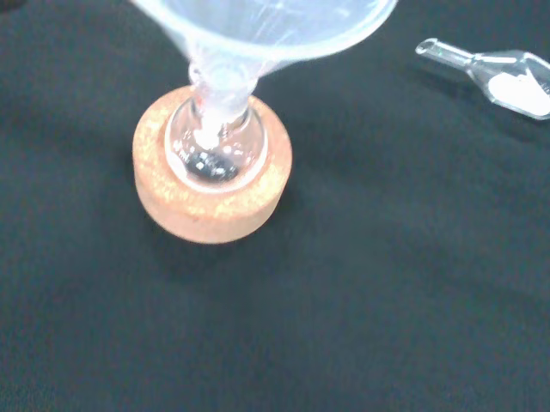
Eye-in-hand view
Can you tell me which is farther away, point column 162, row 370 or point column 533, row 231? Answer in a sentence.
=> Of point column 162, row 370 and point column 533, row 231, the one with the larger depth is point column 533, row 231.
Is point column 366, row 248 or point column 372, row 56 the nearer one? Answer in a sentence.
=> Between point column 366, row 248 and point column 372, row 56, the one that comes first in depth is point column 366, row 248.
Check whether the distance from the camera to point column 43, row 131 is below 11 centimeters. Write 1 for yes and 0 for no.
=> 0
